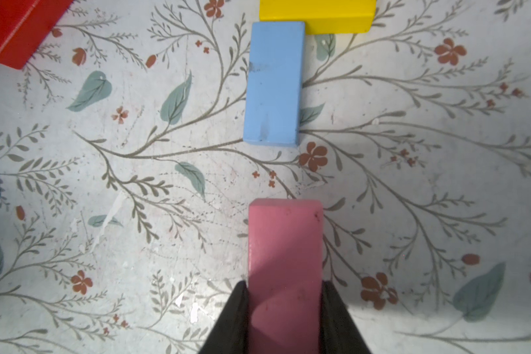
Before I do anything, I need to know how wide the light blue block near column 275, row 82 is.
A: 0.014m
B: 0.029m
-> B
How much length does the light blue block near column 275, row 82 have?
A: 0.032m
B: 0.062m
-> B
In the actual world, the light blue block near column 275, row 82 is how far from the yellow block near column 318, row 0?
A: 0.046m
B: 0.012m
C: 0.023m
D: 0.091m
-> A
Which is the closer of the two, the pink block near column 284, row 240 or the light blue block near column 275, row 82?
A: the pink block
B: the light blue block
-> A
